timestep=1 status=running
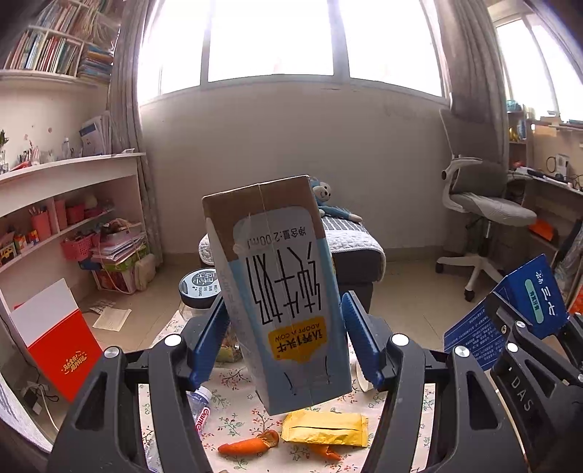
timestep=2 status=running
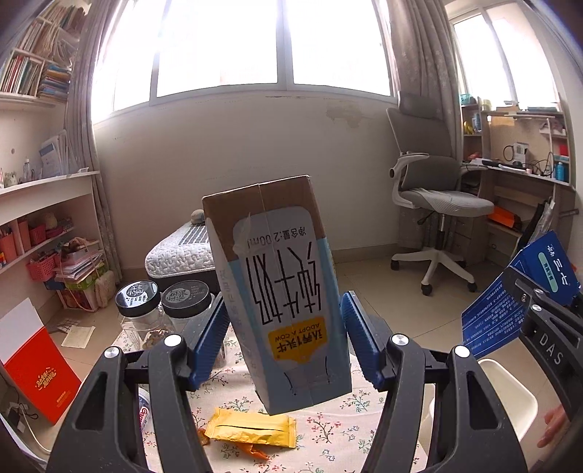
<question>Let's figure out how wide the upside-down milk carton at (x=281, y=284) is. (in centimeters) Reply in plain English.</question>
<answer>About 5.0cm across.</answer>
